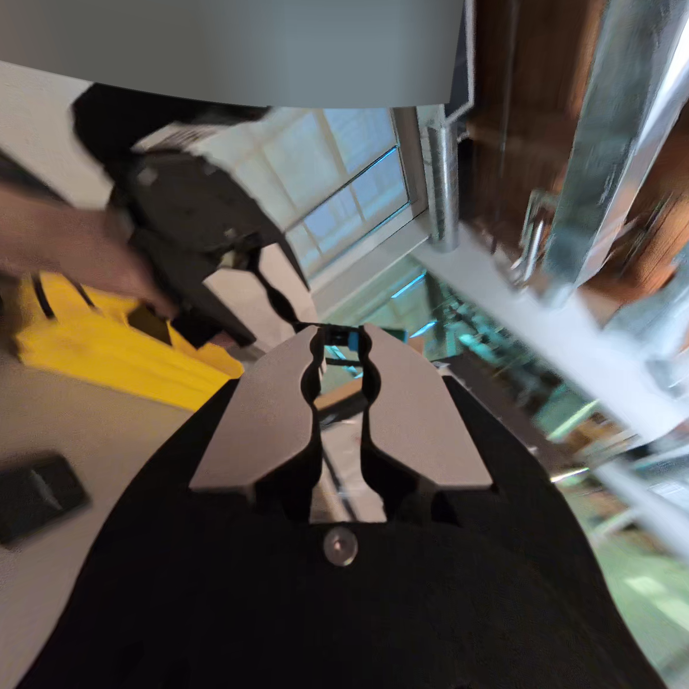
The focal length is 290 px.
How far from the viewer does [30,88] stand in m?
1.71

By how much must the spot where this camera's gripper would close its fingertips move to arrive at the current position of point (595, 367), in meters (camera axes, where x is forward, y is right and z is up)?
(2.302, 2.129, -0.203)

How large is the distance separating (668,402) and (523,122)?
243.9cm

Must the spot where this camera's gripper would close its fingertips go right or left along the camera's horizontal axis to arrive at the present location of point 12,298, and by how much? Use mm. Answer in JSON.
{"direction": "left", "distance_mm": 400}

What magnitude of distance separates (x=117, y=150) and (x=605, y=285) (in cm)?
371.0

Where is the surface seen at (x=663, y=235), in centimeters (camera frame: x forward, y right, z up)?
(222.0, 245.2, 83.9)

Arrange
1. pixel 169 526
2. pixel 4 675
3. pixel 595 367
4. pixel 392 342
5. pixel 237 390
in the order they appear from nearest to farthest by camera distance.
pixel 169 526 → pixel 237 390 → pixel 392 342 → pixel 4 675 → pixel 595 367

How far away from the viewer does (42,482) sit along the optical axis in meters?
0.25

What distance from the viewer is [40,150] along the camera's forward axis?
188.5 centimetres

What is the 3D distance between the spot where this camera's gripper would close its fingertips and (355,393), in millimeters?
436

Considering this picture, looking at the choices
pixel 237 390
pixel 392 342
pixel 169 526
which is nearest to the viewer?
pixel 169 526

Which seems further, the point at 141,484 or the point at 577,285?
the point at 577,285

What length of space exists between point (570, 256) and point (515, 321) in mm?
819

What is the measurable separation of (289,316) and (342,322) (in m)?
3.82

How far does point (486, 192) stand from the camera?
3.42 m

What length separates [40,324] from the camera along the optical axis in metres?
0.30

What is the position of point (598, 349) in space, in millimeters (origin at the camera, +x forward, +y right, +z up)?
(2503, 2201, -42)

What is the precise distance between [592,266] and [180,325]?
2935 mm

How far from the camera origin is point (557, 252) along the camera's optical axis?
223.9 cm

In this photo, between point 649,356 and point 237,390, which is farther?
point 649,356

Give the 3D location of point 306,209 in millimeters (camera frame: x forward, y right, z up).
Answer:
(3128, -410, 1466)

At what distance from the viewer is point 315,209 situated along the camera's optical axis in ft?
10.42

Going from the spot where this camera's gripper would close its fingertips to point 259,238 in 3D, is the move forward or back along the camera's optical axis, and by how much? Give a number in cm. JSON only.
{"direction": "forward", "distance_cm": 3.7}

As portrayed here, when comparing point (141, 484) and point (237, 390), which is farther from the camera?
point (237, 390)

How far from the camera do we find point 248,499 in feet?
0.20

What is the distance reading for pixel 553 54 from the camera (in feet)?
6.77

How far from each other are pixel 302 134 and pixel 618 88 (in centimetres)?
224.2
